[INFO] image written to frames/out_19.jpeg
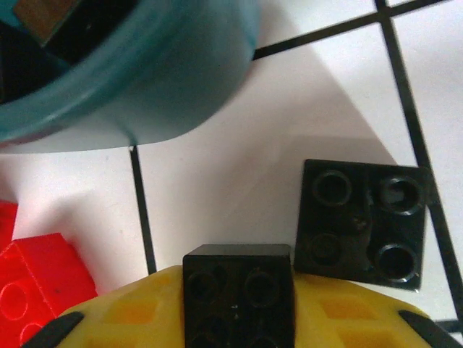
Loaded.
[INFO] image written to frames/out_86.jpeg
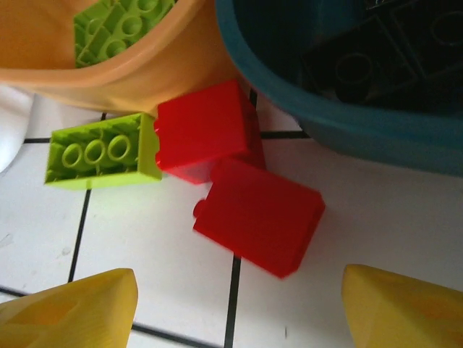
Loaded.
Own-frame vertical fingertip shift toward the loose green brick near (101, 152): Up.
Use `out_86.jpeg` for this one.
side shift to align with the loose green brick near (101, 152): Left 0.069 m.
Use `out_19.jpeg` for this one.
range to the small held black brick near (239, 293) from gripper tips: 0.010 m.
